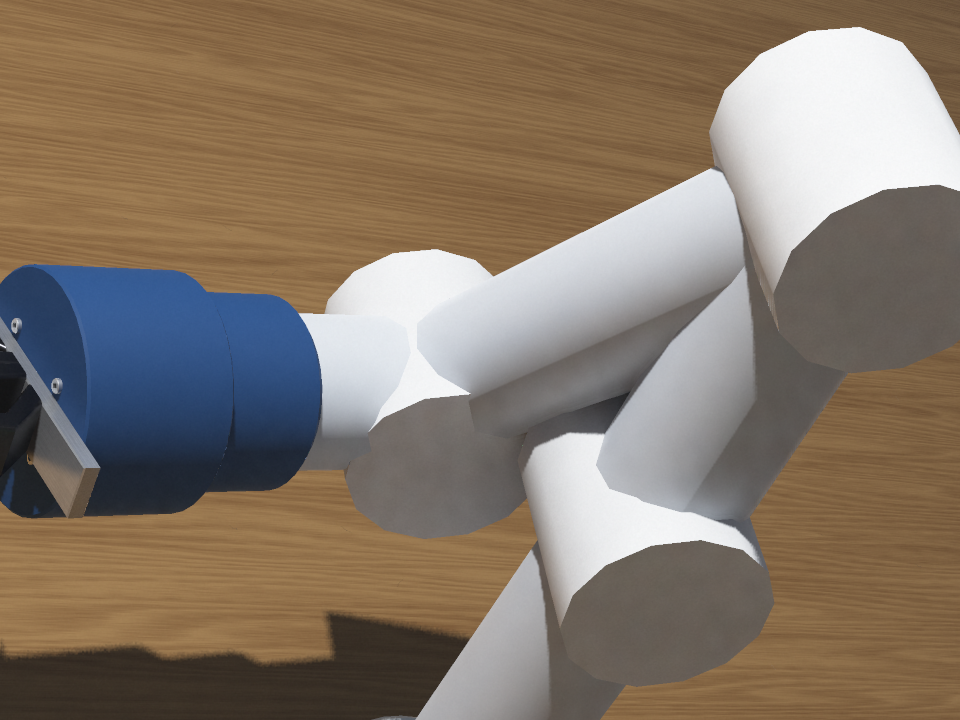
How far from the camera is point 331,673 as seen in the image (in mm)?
954

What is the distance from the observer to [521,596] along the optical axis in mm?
796

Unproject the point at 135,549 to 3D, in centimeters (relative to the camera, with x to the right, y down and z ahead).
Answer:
(-14.4, 7.9, 95.5)

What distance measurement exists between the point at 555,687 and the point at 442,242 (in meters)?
0.474

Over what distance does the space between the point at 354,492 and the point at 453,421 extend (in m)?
0.047

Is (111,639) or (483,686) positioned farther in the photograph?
(111,639)

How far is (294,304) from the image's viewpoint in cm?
113.1

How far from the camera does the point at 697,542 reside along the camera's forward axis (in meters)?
0.735

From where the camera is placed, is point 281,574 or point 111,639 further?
point 281,574

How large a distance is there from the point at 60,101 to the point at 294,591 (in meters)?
0.327

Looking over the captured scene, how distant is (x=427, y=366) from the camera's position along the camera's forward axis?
0.801 m

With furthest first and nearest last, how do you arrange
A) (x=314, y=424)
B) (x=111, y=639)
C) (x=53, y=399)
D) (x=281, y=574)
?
(x=281, y=574) > (x=111, y=639) > (x=314, y=424) > (x=53, y=399)

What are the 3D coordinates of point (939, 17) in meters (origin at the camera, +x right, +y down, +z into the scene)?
(0.360, -0.269, 1.790)

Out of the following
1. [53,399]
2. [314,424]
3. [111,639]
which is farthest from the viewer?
[111,639]

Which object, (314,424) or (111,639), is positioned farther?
(111,639)

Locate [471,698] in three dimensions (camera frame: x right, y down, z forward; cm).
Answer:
(-0.3, 12.1, 81.7)

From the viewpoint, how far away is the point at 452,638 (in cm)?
100.4

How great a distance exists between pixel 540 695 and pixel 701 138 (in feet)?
2.355

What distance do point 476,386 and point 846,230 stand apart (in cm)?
17.7

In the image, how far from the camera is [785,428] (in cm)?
72.5

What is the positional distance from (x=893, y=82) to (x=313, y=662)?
39.2 cm

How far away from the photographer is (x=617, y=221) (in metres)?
0.750

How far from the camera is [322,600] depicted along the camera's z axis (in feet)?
3.229
